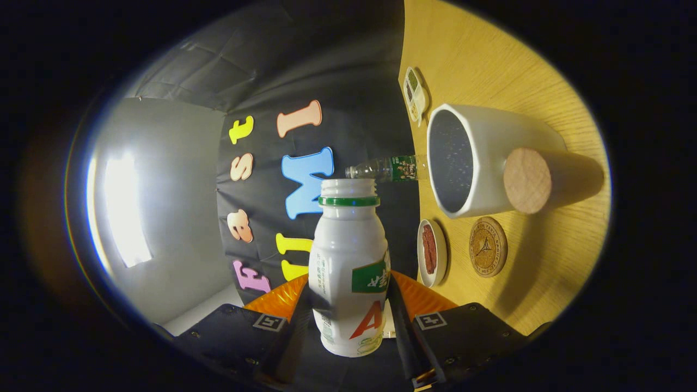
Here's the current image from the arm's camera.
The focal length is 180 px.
Question: Distance from camera to point column 387, row 159: does it exceed 80 cm?
Answer: No

Question: Give me the depth of the white bottle seen at column 348, row 273. (in cm) Tell me briefly.
Answer: Maybe 9.3 cm.

Question: Camera-to-round cork coaster seen at column 488, row 247 range (cm)? Tell me briefly.
Answer: Approximately 16.5 cm.

Question: I'm trying to tell which is farther from the camera, point column 266, row 91 or point column 423, row 109. Tell me briefly.
Answer: Point column 266, row 91.

Question: What's nearer the camera in this picture, point column 277, row 139 or point column 335, row 261? Answer in a sentence.
Answer: Point column 335, row 261 is closer to the camera.

